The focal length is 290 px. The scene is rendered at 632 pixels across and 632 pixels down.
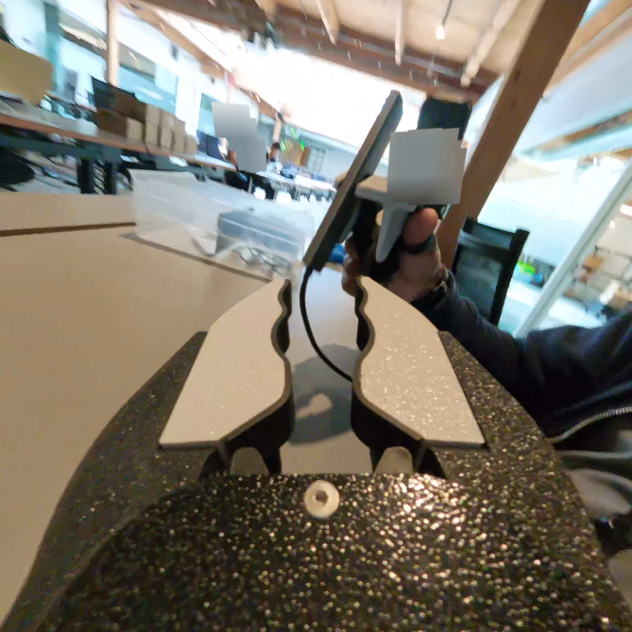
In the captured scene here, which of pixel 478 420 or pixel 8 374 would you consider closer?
pixel 478 420

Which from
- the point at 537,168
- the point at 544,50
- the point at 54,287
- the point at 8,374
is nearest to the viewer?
the point at 8,374

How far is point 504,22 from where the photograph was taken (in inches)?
122.27

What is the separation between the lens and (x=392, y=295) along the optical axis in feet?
0.363

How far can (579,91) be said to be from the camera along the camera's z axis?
316.2cm

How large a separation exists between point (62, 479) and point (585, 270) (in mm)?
6627

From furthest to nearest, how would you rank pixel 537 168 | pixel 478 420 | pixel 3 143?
pixel 537 168 → pixel 3 143 → pixel 478 420

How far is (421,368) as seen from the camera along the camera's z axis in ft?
0.259

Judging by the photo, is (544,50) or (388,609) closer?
(388,609)

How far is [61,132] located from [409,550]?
2.116m

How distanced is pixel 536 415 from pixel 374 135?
0.370 m

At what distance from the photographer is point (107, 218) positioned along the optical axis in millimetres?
517

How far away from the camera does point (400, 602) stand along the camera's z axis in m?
0.040

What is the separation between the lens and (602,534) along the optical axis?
19.6 cm

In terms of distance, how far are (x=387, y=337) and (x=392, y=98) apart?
16.4 centimetres

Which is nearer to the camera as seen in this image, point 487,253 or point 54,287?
point 54,287

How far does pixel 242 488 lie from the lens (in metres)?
0.052

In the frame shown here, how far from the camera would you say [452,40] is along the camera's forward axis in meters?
4.230

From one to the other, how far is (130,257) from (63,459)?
0.322 meters

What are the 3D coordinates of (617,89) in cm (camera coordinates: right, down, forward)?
(283.9, -212.8, 250.6)

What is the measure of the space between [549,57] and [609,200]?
5.468ft

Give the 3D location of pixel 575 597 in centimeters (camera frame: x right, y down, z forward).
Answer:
(3.6, 3.9, 4.0)

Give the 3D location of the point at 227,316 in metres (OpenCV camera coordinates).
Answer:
(-0.030, 0.000, 0.100)
